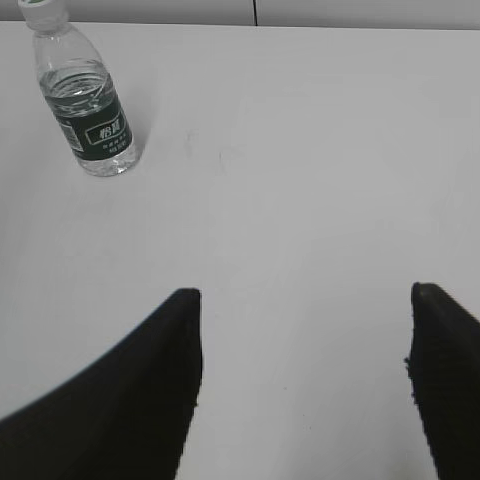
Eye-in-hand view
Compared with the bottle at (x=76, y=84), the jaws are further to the right in the image.
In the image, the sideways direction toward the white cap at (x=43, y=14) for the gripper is left.
